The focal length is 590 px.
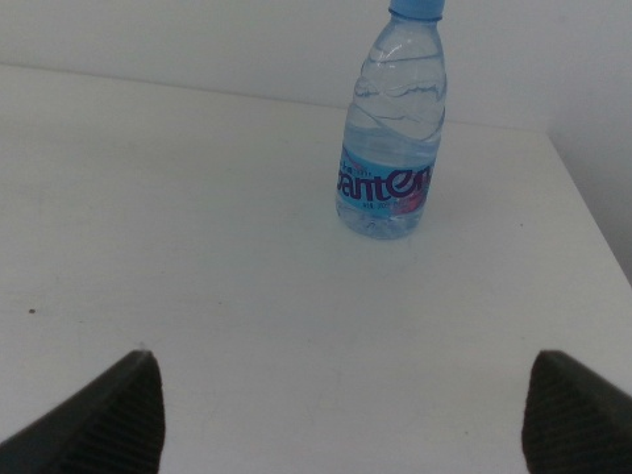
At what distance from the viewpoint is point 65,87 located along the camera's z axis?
1.925ft

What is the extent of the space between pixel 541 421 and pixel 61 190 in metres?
0.399

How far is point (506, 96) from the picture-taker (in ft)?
2.034

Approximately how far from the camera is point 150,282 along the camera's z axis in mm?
360

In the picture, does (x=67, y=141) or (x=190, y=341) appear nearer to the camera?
(x=190, y=341)

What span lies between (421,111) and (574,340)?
6.68 inches

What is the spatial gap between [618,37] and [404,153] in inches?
12.92

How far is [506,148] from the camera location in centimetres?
59.3

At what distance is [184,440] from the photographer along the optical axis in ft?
0.891

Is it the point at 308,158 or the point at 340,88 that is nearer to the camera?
the point at 308,158

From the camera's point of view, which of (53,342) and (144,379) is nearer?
(144,379)

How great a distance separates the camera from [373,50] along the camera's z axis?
391 millimetres

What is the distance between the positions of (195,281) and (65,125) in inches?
9.59

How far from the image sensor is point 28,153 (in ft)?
1.543

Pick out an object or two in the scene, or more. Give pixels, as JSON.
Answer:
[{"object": "water bottle", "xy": [398, 132]}]

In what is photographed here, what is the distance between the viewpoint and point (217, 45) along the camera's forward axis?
60.0 centimetres

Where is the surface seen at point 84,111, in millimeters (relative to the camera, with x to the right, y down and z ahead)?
(-212, -116, 546)

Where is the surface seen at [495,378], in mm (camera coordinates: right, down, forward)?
(98, 78, 328)
